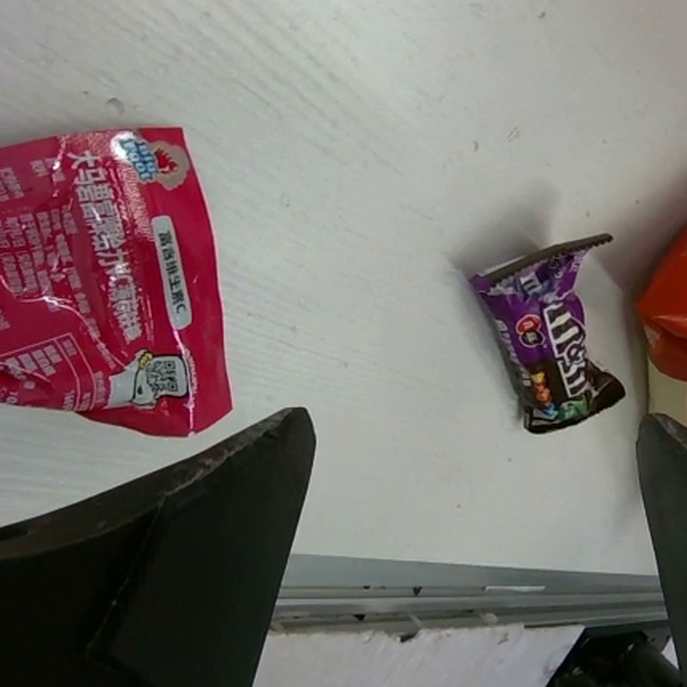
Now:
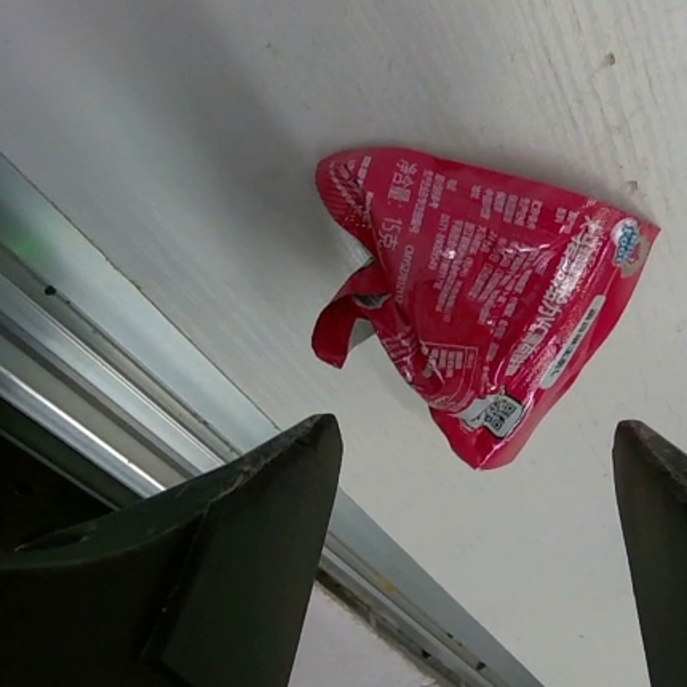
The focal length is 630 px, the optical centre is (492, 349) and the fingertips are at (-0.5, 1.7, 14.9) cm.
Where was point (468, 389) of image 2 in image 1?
[90, 373]
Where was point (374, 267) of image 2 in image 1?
out of view
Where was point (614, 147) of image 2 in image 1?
[61, 77]
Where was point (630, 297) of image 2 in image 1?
[205, 203]
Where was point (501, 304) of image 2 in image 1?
[61, 281]
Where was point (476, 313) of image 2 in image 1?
[41, 304]
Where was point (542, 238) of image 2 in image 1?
[40, 199]
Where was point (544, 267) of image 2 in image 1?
[72, 224]
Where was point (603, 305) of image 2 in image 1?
[173, 224]
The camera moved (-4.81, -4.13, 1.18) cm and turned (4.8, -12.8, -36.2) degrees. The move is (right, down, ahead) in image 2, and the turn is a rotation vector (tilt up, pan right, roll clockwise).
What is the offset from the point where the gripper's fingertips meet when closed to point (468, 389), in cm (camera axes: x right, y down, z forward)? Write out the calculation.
In image 1: (90, 373)
Lens distortion: small
With the camera's turn undone = (90, 373) rotated by (-4.8, 12.8, 36.2) degrees = (300, 241)
Shift in x = 300 - 468 = -168 px
Pixels from centre = 300 - 492 = -192 px
Depth = (focal length · move right - pixels from centre · move ahead) / shift = (630 · (-4.81) - (-192) · 1.18) / (-168) = (-3030.3 - (-226.56)) / (-168) = -2803.74 / (-168) = 16.7 cm
Right of the camera = (x - centre x) · depth / focal length = (468 - 492) · 16.7 / 630 = -0.6 cm
Down from the camera = (y - centre y) · depth / focal length = (389 - 349) · 16.7 / 630 = 1.1 cm
Offset = (right, down, depth) - fingertips = (-0.6, 1.1, 16.7) - (-0.5, 1.7, 14.9) = (-0.1, -0.6, 1.8) cm
Between the fingers? no
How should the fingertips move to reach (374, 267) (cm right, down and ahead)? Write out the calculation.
In image 1: out of view, so can't triangulate
Depth by eye ≈ 15.6 cm
Right of the camera = (x - centre x) · depth / focal length = (374 - 492) · 15.6 / 630 = -2.9 cm
Down from the camera = (y - centre y) · depth / focal length = (267 - 349) · 15.6 / 630 = -2.0 cm
Offset = (right, down, depth) - fingertips = (-2.9, -2.0, 15.6) - (-0.5, 1.7, 14.9) = (-2.4, -3.7, 0.7) cm
Between the fingers? no
